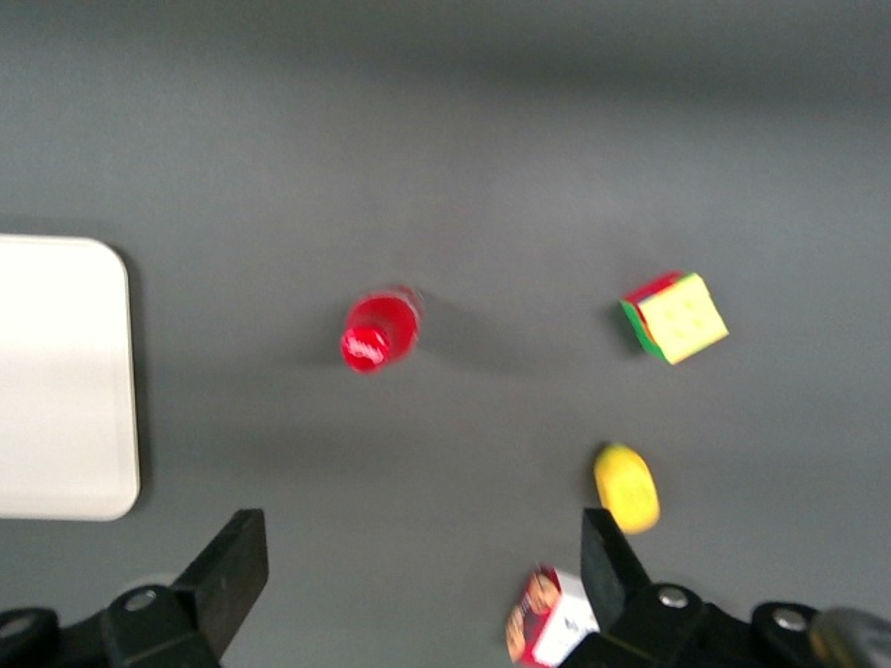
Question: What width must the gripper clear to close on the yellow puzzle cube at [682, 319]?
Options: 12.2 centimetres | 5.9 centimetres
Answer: 5.9 centimetres

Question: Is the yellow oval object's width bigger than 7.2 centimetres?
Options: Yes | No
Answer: No

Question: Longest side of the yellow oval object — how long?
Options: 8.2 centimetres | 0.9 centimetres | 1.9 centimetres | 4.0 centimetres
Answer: 8.2 centimetres

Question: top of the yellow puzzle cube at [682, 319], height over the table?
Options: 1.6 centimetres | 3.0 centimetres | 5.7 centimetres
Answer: 5.7 centimetres

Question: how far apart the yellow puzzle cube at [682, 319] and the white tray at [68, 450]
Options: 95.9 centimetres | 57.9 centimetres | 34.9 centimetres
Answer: 57.9 centimetres

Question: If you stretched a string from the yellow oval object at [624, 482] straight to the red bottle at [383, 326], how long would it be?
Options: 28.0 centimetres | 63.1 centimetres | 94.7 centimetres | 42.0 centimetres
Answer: 28.0 centimetres

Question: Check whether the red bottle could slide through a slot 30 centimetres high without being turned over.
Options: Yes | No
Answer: Yes

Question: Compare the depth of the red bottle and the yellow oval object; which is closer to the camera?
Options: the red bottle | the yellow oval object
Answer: the red bottle

